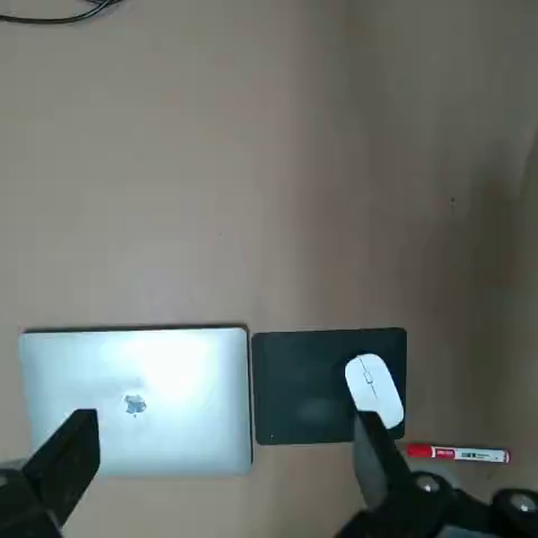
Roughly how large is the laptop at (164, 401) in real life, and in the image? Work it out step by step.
Physical span ~ 30.5 cm
Endpoints: (27, 405), (249, 400)
Apparent span = sqrt((249 - 27)**2 + (405 - 400)**2) = 222 px
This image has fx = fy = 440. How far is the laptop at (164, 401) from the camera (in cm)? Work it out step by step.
Depth = focal length * physical span / apparent span = 440 * 30.5 / 222 = 60.5 cm
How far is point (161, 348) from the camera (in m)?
0.579
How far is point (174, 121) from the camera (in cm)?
54.2
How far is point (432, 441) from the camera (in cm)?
60.9
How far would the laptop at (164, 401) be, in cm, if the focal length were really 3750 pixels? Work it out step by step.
Depth = focal length * physical span / apparent span = 3750 * 30.5 / 222 = 515.2 cm
